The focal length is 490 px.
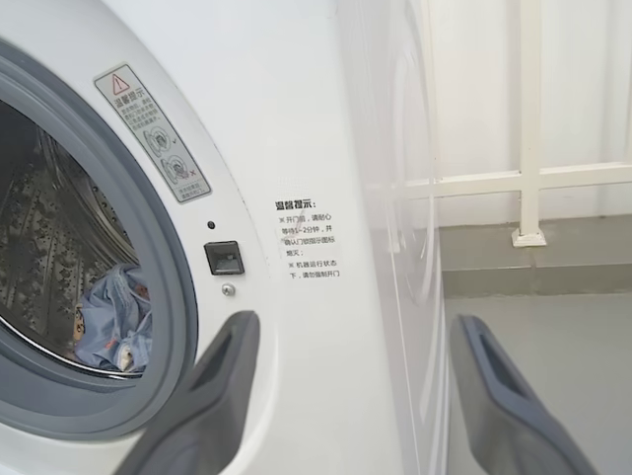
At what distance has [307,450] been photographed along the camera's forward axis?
1.057ft

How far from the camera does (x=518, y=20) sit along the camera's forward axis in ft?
2.901

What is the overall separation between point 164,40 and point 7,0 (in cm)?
10.0

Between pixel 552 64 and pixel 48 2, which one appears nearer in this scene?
pixel 48 2

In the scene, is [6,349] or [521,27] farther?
[521,27]

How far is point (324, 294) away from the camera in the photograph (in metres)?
0.268

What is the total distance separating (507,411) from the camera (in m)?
0.072

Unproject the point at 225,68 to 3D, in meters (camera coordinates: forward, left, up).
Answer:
(0.233, 0.043, 0.081)

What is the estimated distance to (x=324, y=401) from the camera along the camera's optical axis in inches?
11.83

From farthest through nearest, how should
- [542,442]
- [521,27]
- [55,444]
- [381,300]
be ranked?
[521,27] → [55,444] → [381,300] → [542,442]

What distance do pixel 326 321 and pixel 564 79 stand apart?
87.6 centimetres

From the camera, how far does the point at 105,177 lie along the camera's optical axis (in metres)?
0.290

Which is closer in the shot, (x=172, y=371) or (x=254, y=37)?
(x=254, y=37)

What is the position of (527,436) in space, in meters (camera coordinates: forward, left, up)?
(0.068, -0.031, -0.029)

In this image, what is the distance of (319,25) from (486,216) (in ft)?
3.098

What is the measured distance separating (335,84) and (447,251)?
2.888ft

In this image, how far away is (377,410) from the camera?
292 millimetres

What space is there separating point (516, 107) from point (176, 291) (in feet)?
2.807

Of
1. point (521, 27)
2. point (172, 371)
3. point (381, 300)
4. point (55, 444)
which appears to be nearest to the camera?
point (381, 300)

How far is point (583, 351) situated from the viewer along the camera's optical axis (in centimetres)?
82.3

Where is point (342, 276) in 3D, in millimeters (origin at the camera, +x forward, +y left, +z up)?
(261, -15, -21)

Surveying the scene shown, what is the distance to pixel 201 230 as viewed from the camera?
0.294 m

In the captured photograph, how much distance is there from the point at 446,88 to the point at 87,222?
0.711 m
